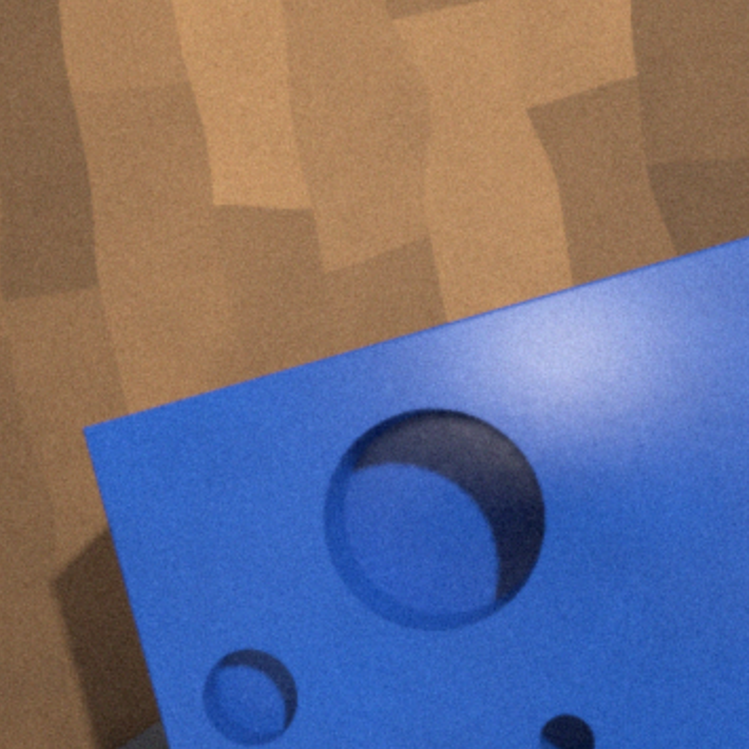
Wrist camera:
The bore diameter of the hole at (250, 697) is 1.5 cm.
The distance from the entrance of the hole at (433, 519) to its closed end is 2.0 cm.
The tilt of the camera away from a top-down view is 9°.
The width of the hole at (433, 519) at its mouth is 3.4 cm.
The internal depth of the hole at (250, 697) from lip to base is 0.9 cm.
